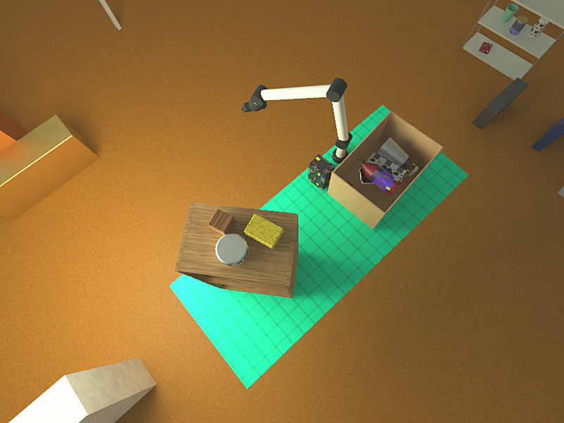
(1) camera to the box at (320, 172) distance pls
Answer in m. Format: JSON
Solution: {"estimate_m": 1.36}
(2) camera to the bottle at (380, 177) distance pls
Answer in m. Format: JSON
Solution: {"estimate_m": 1.28}
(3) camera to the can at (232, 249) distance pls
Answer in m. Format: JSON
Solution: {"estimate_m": 0.86}
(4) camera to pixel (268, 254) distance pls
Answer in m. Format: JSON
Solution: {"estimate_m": 0.89}
